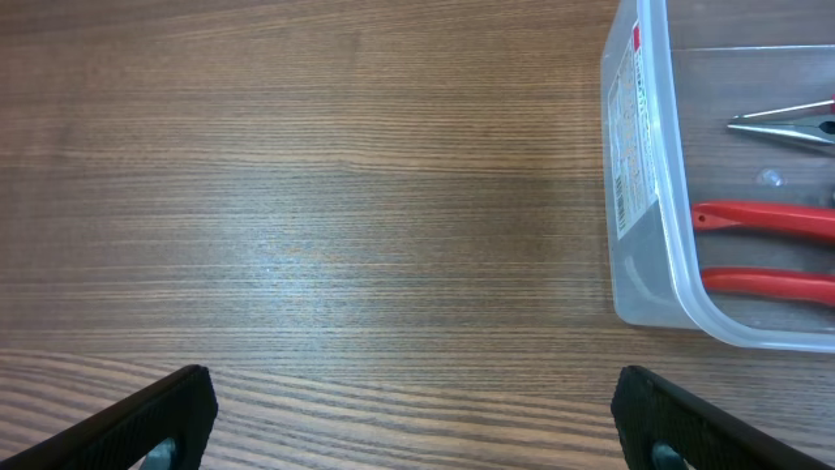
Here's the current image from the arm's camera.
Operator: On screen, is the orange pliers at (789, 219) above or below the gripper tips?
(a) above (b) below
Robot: (a) above
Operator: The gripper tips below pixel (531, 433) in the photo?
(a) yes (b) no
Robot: (b) no
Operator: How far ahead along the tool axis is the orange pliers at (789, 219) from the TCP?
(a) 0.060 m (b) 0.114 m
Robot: (b) 0.114 m
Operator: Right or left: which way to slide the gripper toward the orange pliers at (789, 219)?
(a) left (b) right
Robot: (b) right
